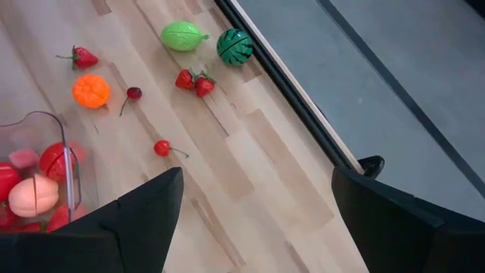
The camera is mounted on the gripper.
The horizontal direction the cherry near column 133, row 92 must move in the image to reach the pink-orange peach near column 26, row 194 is left.
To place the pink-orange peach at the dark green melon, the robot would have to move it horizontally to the right in the image.
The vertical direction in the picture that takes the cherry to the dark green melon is up.
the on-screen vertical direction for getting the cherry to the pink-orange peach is down
